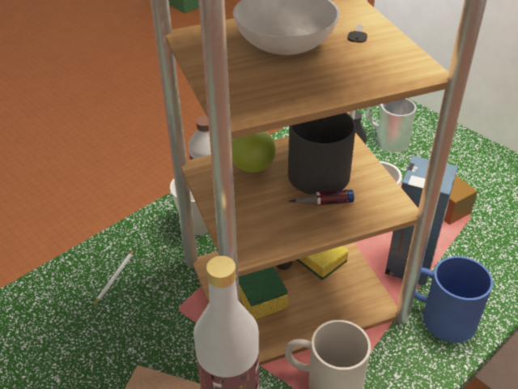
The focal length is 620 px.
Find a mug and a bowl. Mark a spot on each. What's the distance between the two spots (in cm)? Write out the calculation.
Mug: at (337, 352), depth ~ 89.8 cm
Bowl: at (286, 23), depth ~ 77.2 cm
Offset in the image plane ~ 44.4 cm
Depth offset = 89.8 - 77.2 = 12.6 cm
Distance = sqrt(offset in the image plane**2 + depth offset**2) = sqrt(44.4**2 + 12.6**2) = 46.2 cm
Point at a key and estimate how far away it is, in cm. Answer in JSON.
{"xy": [358, 35], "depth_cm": 75.6}
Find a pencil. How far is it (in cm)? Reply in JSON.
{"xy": [112, 279], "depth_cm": 102.8}
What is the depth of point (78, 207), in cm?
223.9
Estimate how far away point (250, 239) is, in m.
0.798
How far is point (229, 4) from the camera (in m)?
3.442
